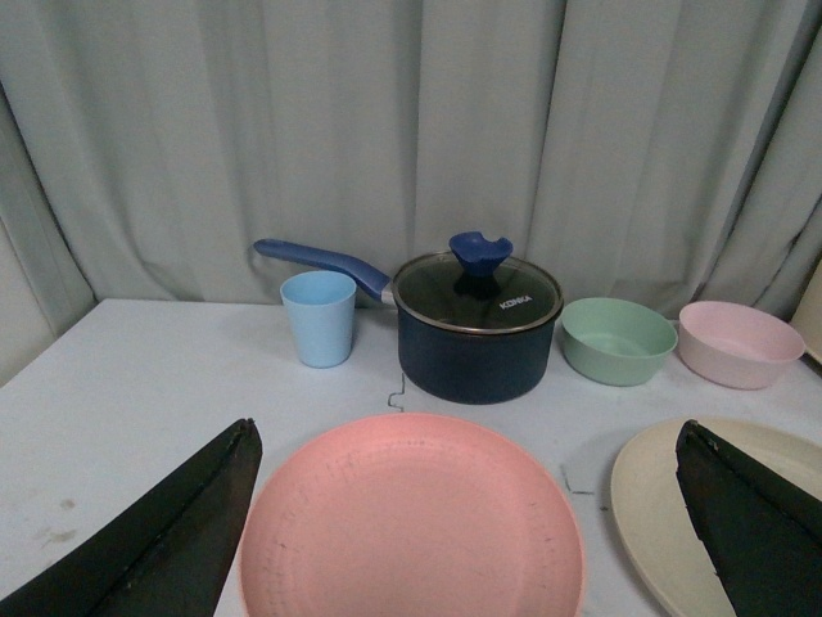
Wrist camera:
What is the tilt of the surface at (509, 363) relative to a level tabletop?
86°
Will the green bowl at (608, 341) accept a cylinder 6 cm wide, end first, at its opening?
yep
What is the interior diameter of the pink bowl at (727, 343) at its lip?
12 cm
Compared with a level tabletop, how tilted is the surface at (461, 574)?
2°
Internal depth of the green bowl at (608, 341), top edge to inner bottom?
4 cm
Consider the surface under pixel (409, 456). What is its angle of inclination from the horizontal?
22°
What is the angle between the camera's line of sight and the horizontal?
31°
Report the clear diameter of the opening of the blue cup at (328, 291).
7 cm
